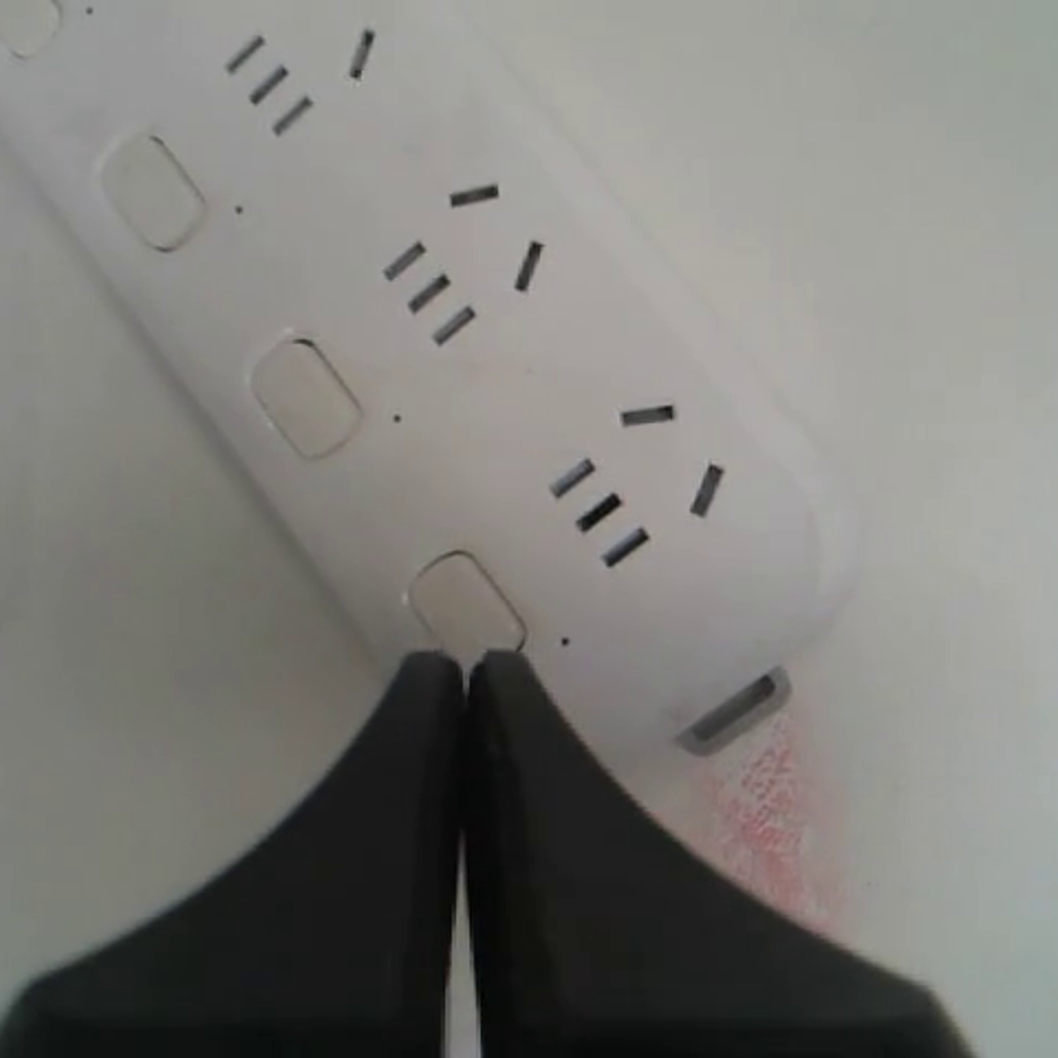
The switch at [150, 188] gets reached by a sideways scan starting at the image centre if the scan goes which way, right or left?
Answer:
left
Which way would a fan aimed from the switch at the power strip push the air, right or left as seen by the camera?
Answer:
right
Reading the photo row by row from the top, which of the switch or the power strip would you reach first?
Answer:
the switch
